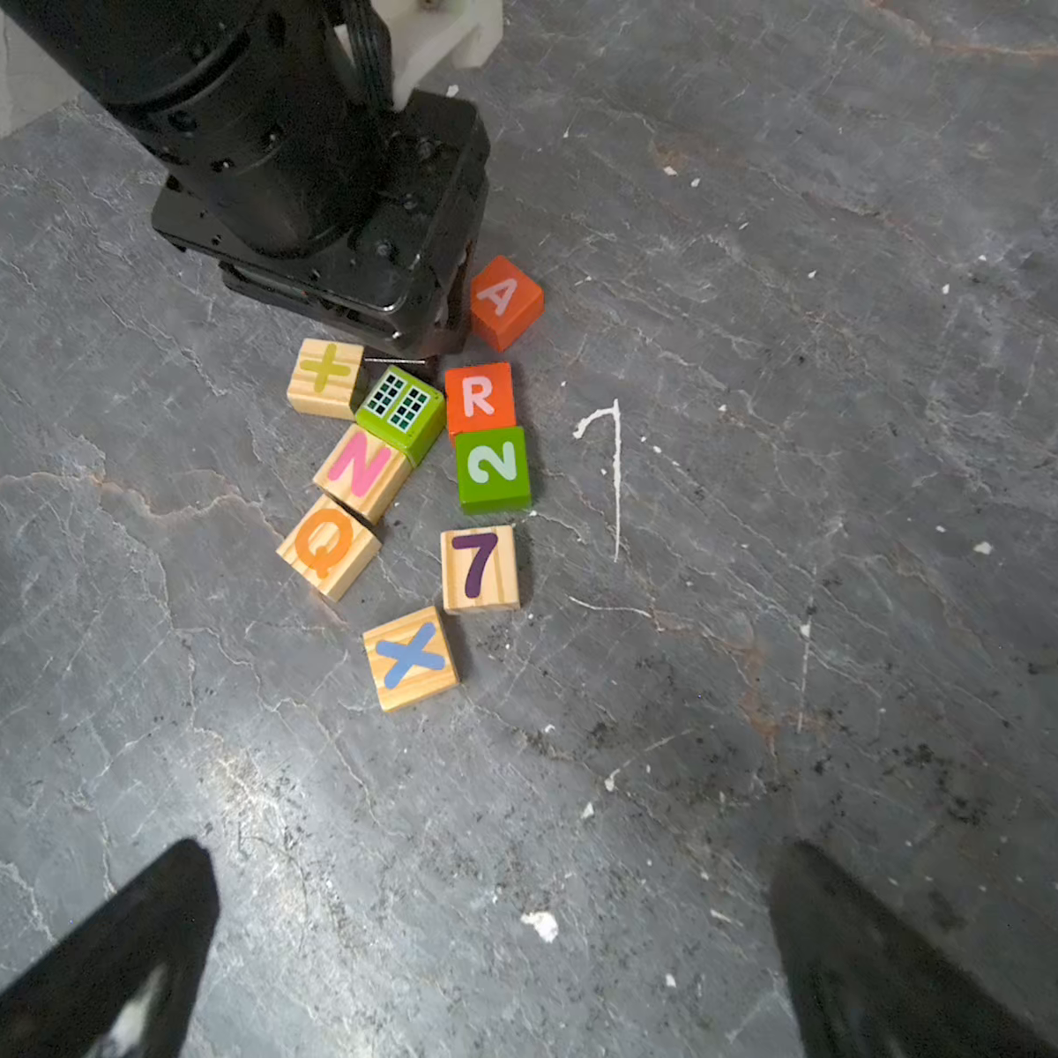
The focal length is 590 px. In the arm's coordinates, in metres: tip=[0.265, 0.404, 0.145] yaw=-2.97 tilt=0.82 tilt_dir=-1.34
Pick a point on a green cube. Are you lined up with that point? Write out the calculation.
Green cube: pixel (495, 487)
Going straight down, the gripper lands at: (526, 809)
Gap right in the picture ≈ -0.012 m
Gap up in the picture ≈ 0.113 m
Picture right, in the arm's axes = (cos(yaw), sin(yaw)) = (cos(-2.97), sin(-2.97)) = (-0.985, -0.171)
Picture up, in the arm's axes = (-sin(yaw), cos(yaw)) = (0.171, -0.985)
Move = gap right × picture right + gap up × picture up = -0.012 × (-0.985, -0.171) + 0.113 × (0.171, -0.985) = (0.031, -0.109) m
Target = tip + move = (0.265, 0.404) + (0.031, -0.109) = (0.296, 0.295) m
Length of the move = √(0.031² + (-0.109)²) = 0.113 m
Lined up (within 0.02 m)? 0.113 ≥ 0.02, so no
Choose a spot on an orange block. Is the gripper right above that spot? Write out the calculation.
Orange block: pixel (507, 299)
Going straight down, the gripper lands at: (526, 809)
Gap right in the picture ≈ -0.007 m
Gap up in the picture ≈ 0.197 m
Picture right, in the arm's axes = (cos(yaw), sin(yaw)) = (cos(-2.97), sin(-2.97)) = (-0.985, -0.171)
Picture up, in the arm's axes = (-sin(yaw), cos(yaw)) = (0.171, -0.985)
Move = gap right × picture right + gap up × picture up = -0.007 × (-0.985, -0.171) + 0.197 × (0.171, -0.985) = (0.041, -0.193) m
Target = tip + move = (0.265, 0.404) + (0.041, -0.193) = (0.306, 0.211) m
Length of the move = √(0.041² + (-0.193)²) = 0.197 m
Lined up (within 0.02 m)? 0.197 ≥ 0.02, so no
